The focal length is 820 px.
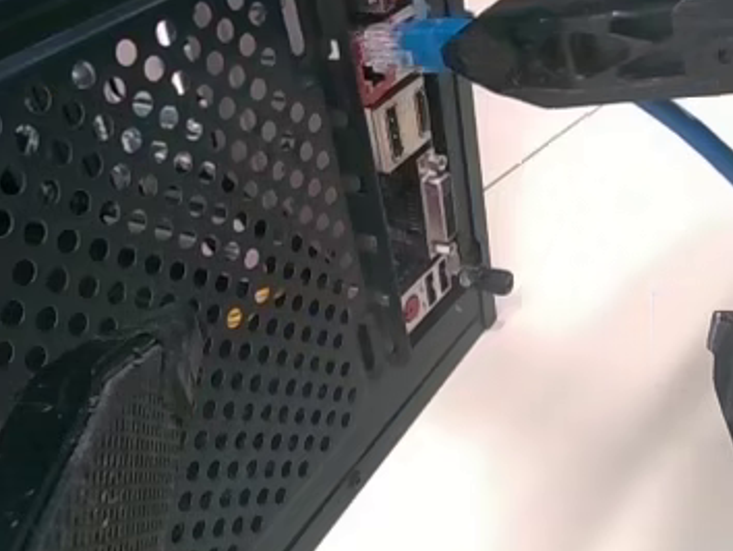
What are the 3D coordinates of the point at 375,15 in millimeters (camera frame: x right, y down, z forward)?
(3, -70, 220)

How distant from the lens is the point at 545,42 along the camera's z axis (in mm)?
166

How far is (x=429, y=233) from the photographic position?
0.268 m

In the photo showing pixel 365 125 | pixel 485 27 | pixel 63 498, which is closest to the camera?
pixel 63 498

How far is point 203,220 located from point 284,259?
1.22 inches

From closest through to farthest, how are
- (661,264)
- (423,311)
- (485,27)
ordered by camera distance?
1. (485,27)
2. (423,311)
3. (661,264)

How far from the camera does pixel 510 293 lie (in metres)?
0.331

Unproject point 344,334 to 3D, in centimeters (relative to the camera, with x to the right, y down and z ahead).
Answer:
(-0.6, 1.7, 23.5)

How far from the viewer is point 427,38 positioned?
201 millimetres

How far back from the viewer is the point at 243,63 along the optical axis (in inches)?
7.08

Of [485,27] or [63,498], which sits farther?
[485,27]

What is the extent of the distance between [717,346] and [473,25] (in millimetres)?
109

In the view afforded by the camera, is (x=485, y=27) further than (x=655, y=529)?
No

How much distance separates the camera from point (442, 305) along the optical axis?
284 mm

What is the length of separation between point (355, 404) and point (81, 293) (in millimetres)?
109

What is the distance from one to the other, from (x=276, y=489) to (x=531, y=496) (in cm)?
7.9

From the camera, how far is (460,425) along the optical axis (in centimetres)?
27.7

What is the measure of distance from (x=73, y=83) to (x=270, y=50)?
0.053 m

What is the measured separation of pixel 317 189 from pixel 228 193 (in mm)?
32

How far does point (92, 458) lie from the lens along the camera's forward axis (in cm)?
7.1

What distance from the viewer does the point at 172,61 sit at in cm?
16.4

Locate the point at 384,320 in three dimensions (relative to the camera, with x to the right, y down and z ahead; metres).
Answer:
(0.005, 0.014, 0.252)

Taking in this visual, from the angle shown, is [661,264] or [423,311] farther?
[661,264]
